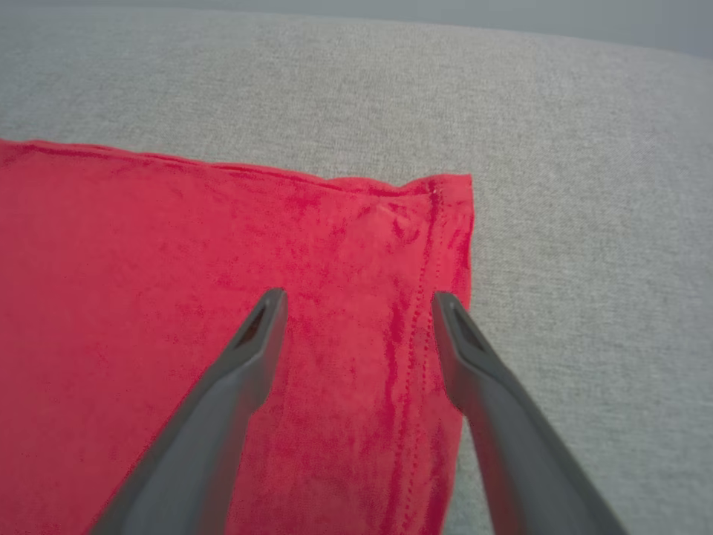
1. What is the distance between the spot at (189, 320) and the spot at (90, 279), measured point to point?
[A] 44 millimeters
[B] 81 millimeters
[C] 149 millimeters
[D] 24 millimeters
A
2. Could you figure out which of the spot at (220, 271) and the spot at (324, 464) is farther away?
[A] the spot at (220, 271)
[B] the spot at (324, 464)
A
3. For this image, determine the depth of the spot at (90, 279).
[A] 132 millimeters
[B] 90 millimeters
A
